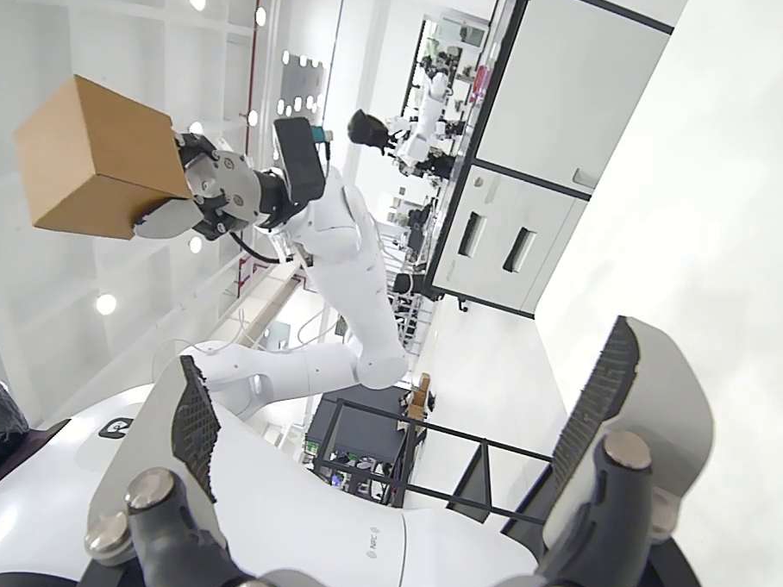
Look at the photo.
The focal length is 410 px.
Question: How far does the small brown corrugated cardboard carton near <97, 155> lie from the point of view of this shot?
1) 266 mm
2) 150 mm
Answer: 1)

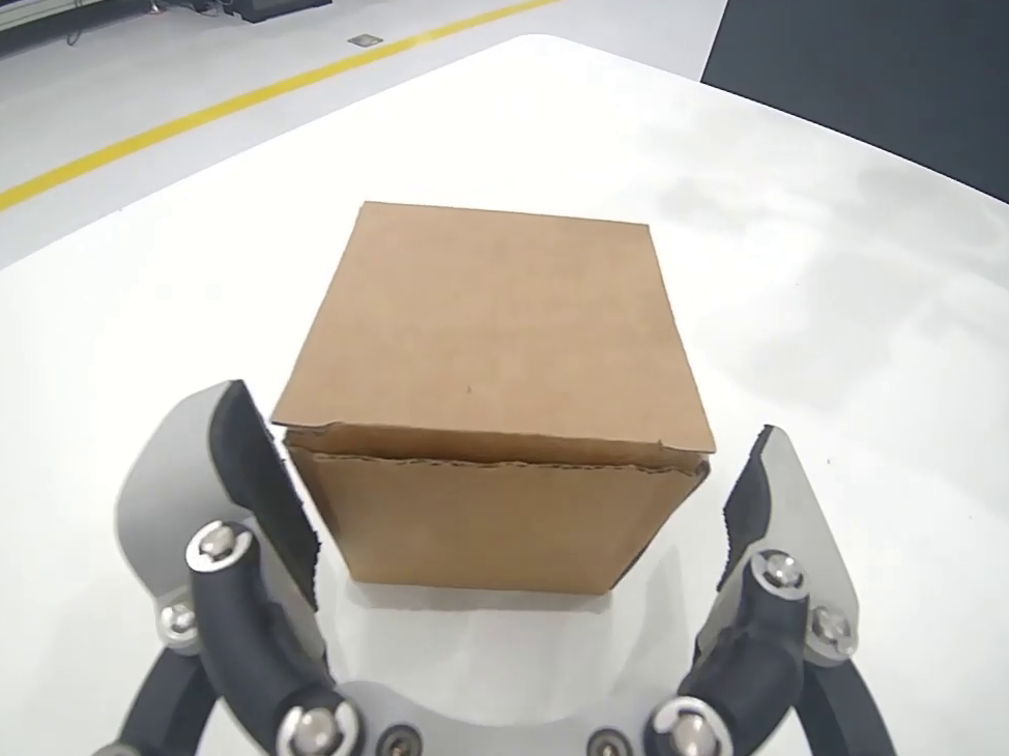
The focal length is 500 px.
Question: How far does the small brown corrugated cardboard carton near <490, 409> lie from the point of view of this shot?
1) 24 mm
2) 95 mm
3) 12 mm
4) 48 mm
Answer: 2)

